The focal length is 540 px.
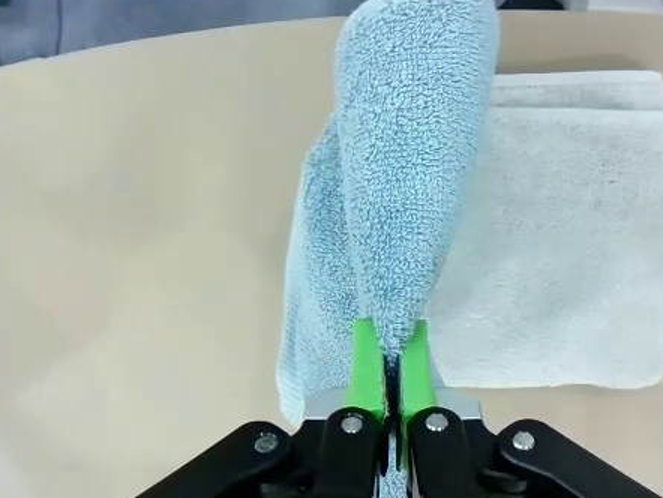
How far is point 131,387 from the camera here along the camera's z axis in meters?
0.430

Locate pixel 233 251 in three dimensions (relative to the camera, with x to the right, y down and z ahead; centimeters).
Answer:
(-6.9, 0.2, 37.8)

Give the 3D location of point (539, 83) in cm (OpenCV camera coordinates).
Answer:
(12.3, -9.9, 29.7)

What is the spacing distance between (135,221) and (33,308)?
156mm

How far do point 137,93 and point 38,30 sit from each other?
146.1 cm

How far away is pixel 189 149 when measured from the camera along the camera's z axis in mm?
375

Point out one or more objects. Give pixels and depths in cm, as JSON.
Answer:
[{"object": "pale blue-grey terry towel", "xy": [395, 177], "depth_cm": 13.6}, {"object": "folded off-white terry towel", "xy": [572, 224], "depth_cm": 30.1}]

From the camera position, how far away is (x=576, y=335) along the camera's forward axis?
31.5 centimetres

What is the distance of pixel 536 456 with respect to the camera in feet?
0.302

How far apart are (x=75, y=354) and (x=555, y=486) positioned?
1.475 feet

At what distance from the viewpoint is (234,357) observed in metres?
0.393

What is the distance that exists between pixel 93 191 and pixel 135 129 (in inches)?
2.53

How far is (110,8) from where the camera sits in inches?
53.97

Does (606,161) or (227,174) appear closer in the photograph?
(606,161)

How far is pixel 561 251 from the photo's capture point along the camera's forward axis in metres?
0.307

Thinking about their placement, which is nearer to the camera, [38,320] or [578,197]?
[578,197]

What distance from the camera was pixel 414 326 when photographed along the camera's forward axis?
13.6 centimetres

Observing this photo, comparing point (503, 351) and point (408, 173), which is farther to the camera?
point (503, 351)
